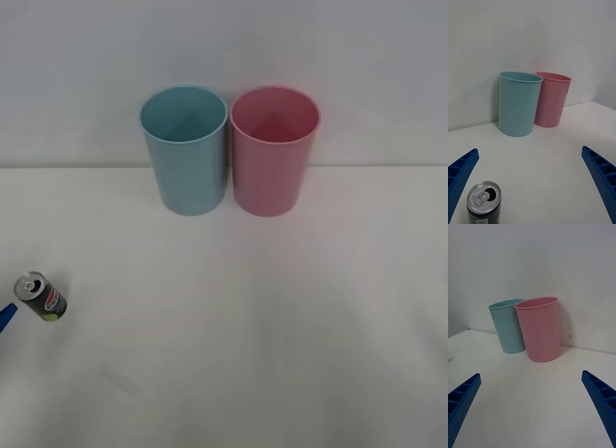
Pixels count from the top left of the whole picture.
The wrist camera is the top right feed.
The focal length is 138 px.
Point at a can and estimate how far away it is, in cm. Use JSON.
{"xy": [484, 203], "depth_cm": 20.8}
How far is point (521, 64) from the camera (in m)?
0.581
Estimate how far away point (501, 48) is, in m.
0.505
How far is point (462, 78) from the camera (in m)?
0.471
